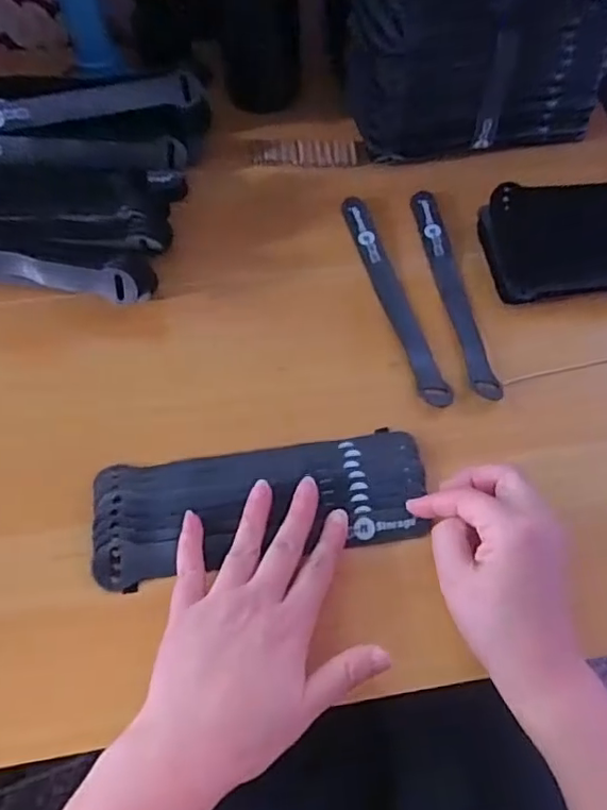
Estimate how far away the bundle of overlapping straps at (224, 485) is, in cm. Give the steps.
Endpoints: (91, 533), (426, 487)
Actual size ≈ 21.1 cm
Size in pixels = √((426 - 91)² + (533 - 487)²) = 338 px
Focal length ≈ 610 px
Distance = focal length × actual size / size in pixels = 610 × 21.1 / 338 = 38.1 cm
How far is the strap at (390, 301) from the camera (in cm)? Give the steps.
Endpoints: (345, 199), (442, 407)
Actual size ≈ 17.2 cm
Size in pixels = √((442 - 345)² + (407 - 199)²) = 230 px
Distance = focal length × actual size / size in pixels = 610 × 17.2 / 230 = 45.6 cm
